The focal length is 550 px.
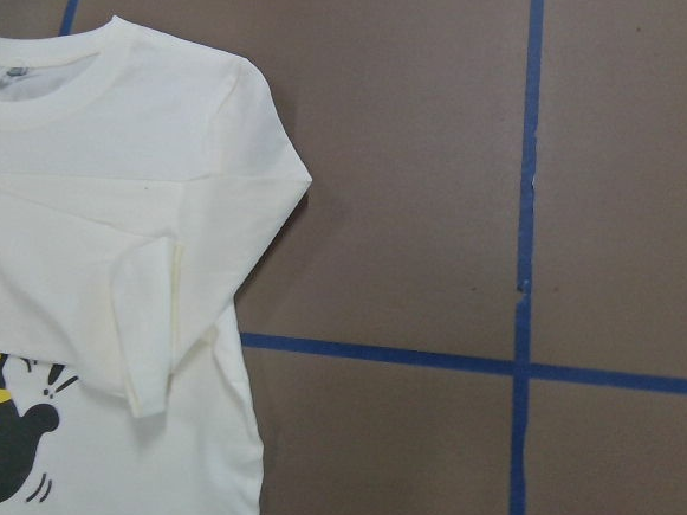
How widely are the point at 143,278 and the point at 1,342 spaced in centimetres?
11.8

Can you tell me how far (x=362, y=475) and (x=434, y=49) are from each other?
1.049 ft

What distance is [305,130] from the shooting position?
1.399 feet

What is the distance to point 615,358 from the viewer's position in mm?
359

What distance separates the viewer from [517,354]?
0.367 meters

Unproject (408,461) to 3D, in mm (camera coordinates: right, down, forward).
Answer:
(42, 132, 358)

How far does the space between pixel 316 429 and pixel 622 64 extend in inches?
13.62

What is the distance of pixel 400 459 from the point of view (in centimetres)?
35.9

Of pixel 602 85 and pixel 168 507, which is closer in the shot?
pixel 168 507

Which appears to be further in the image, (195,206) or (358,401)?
(195,206)

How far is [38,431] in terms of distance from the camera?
0.388 metres

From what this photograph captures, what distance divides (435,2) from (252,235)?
239 millimetres

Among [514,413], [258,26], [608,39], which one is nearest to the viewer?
[514,413]

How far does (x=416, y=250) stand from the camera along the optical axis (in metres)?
0.392

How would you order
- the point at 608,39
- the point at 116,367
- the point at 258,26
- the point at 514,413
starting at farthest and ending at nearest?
the point at 258,26
the point at 608,39
the point at 116,367
the point at 514,413

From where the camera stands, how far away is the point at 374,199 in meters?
0.406

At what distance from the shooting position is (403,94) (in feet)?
1.391

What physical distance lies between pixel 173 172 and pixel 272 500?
0.254 metres

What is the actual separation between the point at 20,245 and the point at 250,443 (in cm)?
24.3

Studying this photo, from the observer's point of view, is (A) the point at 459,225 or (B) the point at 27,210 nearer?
(A) the point at 459,225

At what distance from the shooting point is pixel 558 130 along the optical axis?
1.319ft

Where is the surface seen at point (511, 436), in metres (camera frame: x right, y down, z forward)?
(0.108, 0.115, 0.355)

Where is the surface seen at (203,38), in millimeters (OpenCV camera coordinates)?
(-118, -185, 458)
